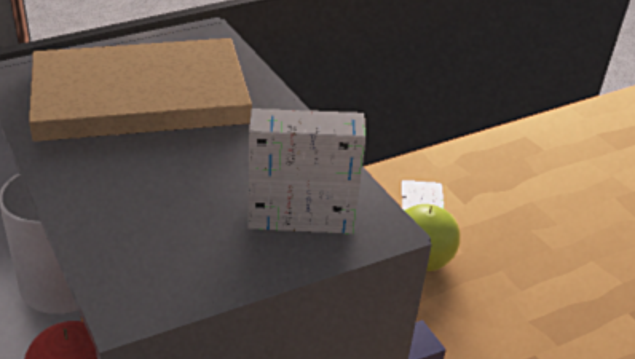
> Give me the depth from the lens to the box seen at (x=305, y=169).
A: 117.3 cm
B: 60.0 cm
B
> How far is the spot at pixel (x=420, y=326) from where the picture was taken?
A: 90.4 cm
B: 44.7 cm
A
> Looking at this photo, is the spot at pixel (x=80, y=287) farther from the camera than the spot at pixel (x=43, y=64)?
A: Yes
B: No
B
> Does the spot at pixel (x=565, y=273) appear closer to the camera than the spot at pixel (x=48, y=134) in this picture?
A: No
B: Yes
A
